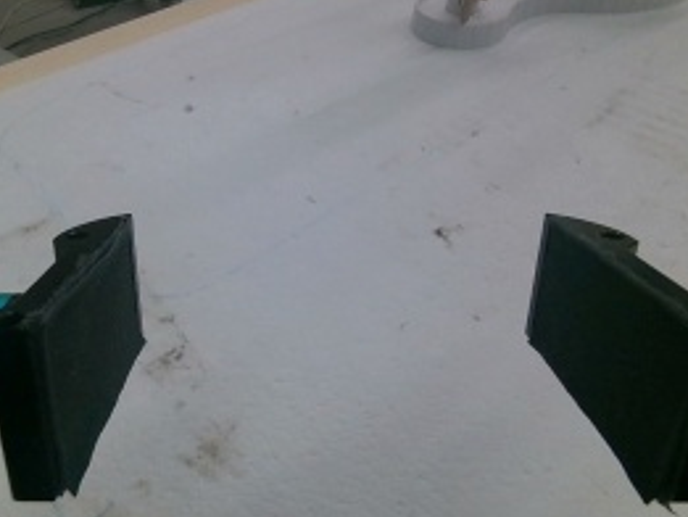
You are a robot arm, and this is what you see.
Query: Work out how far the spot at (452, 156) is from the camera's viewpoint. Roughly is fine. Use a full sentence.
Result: From the look of it, the spot at (452, 156) is 279 mm from the camera.
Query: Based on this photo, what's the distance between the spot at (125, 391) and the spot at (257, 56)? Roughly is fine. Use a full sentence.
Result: The distance of the spot at (125, 391) from the spot at (257, 56) is about 233 mm.
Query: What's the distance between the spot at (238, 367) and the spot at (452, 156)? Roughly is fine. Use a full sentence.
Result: Going straight from the spot at (238, 367) to the spot at (452, 156) covers 149 mm.
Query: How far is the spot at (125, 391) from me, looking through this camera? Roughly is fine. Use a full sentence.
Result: The spot at (125, 391) sits 185 mm from the camera.
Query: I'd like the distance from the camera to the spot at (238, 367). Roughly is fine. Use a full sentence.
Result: The spot at (238, 367) has a depth from the camera of 193 mm.
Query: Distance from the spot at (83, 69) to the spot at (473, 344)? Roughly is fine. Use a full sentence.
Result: The estimated distance from the spot at (83, 69) to the spot at (473, 344) is 279 mm.
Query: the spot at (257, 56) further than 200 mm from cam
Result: yes
